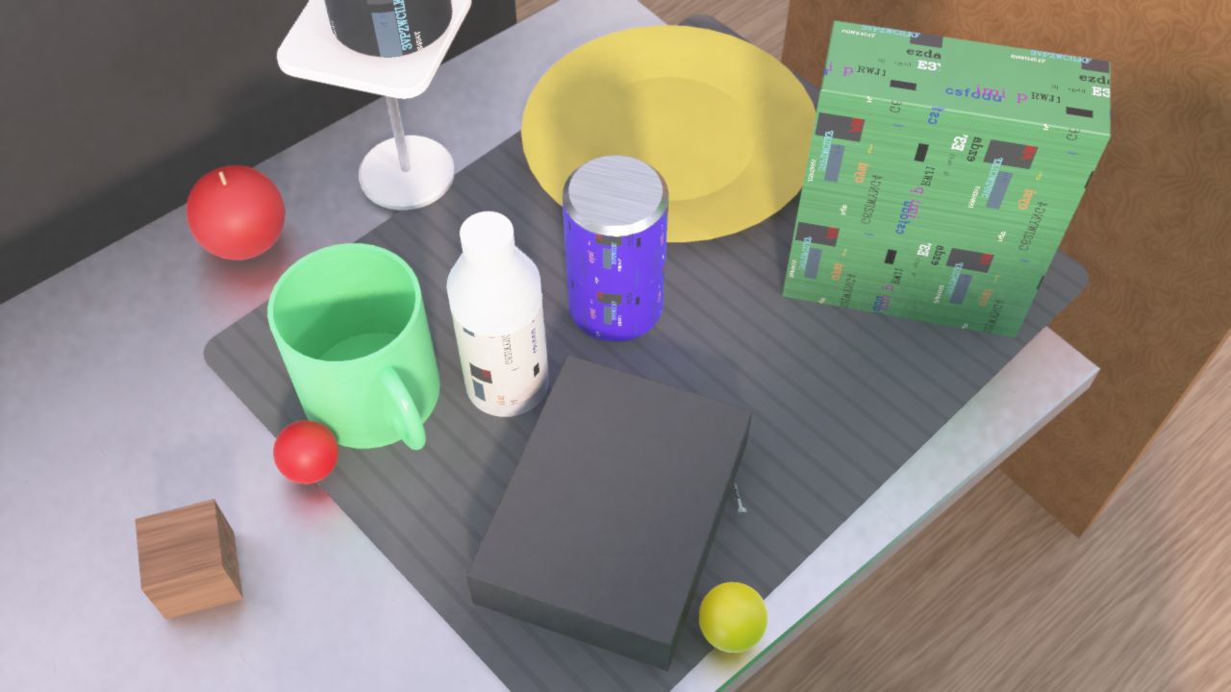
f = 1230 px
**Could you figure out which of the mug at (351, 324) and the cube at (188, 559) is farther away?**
mug

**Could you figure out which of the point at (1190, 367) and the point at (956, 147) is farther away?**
point at (1190, 367)

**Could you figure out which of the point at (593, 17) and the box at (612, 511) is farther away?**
point at (593, 17)

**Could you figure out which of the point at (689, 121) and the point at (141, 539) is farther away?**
point at (689, 121)

